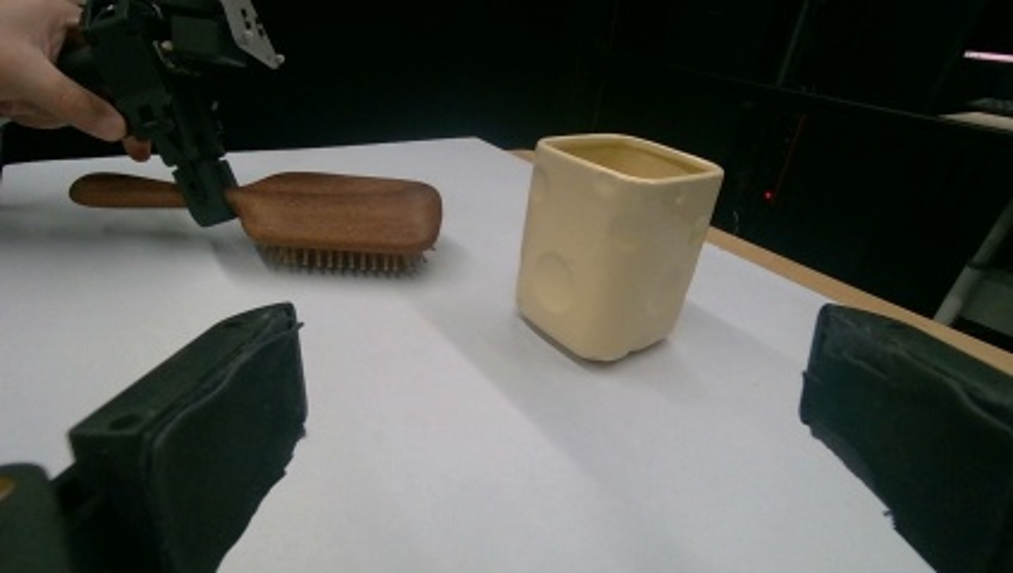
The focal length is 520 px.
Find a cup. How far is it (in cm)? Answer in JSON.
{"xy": [615, 244], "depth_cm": 25.2}
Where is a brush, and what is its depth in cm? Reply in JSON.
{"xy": [328, 213], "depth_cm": 34.3}
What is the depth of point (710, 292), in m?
0.393
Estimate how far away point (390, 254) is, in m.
0.352
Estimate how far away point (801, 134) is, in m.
1.852
